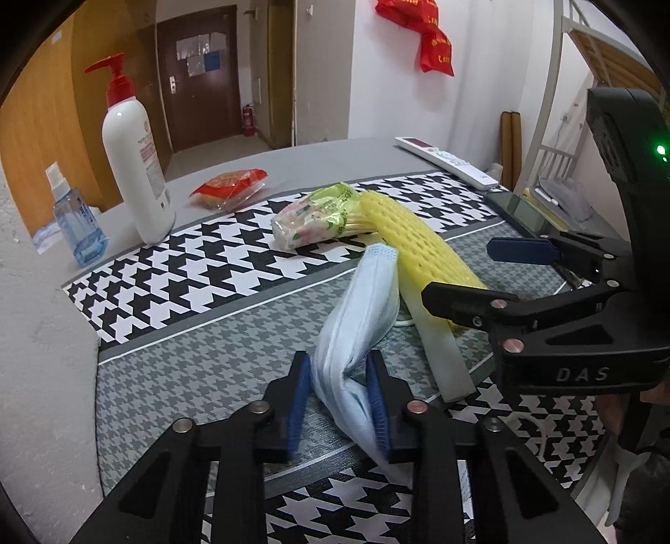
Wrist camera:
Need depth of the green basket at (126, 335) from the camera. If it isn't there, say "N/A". N/A
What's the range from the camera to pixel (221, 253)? Around 7.8in.
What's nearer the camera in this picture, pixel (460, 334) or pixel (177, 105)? Pixel (460, 334).
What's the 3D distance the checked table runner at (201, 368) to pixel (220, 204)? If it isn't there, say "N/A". Around 6.8in.
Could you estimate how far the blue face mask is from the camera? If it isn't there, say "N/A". Around 4.8in.
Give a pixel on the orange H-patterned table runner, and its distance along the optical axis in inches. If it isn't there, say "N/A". N/A
